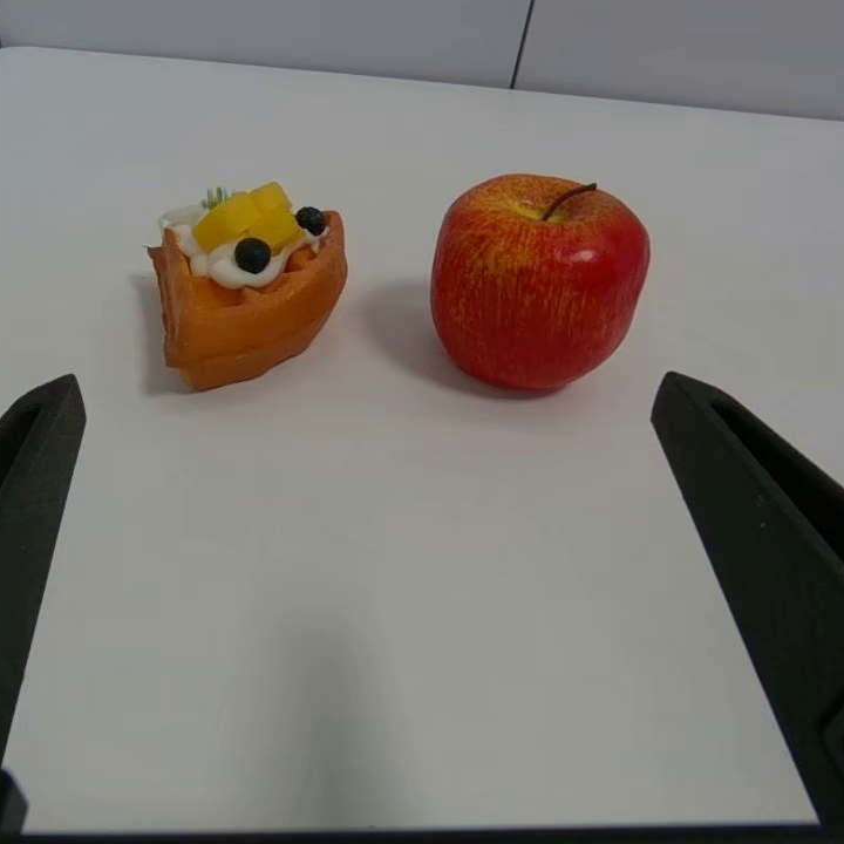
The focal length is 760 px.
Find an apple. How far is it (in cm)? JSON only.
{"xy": [542, 244], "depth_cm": 25.4}
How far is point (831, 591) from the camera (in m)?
0.08
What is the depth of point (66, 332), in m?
0.30
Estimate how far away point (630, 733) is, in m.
0.19
